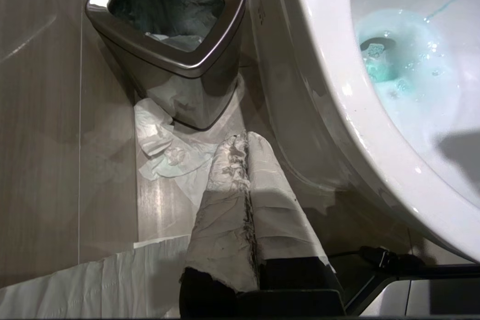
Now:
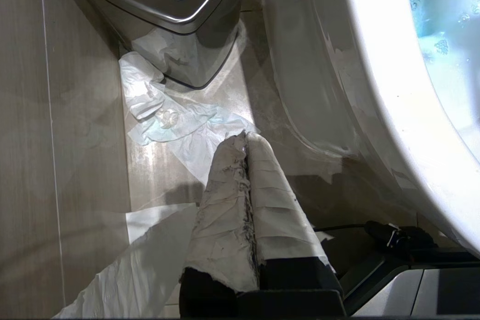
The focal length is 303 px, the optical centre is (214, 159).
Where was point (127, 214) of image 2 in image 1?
[134, 244]
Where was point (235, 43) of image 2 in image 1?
[235, 92]
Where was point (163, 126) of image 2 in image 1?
[171, 163]
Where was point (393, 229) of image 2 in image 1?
[384, 250]
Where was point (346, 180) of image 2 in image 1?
[340, 212]
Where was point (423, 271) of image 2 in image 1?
[410, 281]
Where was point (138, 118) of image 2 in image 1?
[149, 155]
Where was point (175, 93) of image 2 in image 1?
[182, 134]
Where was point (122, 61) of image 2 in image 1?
[137, 106]
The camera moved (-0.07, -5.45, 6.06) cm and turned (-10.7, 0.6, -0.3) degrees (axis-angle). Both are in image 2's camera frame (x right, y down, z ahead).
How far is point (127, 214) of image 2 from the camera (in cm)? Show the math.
In image 1: (134, 244)
Lens distortion: small
Corrected for the turn = (134, 244) rotated by (10.7, -0.6, 0.3) degrees = (133, 185)
Disparity in y = 185 - 214 = -29 px
Pixels from centre = 185 - 159 = 26 px
Depth = (focal length · move down - pixels from centre · move ahead) / disparity = (303 · (-5.45) - 26 · 6.06) / (-29) = (-1651.35 - 157.56) / (-29) = -1808.91 / (-29) = 62.4 cm
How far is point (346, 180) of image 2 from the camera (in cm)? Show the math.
In image 1: (340, 212)
Lens distortion: small
Corrected for the turn = (340, 212) rotated by (10.7, -0.6, 0.3) degrees = (334, 155)
Disparity in y = 155 - 180 = -25 px
Pixels from centre = 155 - 159 = -4 px
Depth = (focal length · move down - pixels from centre · move ahead) / disparity = (303 · (-5.45) - (-4) · 6.06) / (-25) = (-1651.35 - (-24.24)) / (-25) = -1627.11 / (-25) = 65.1 cm
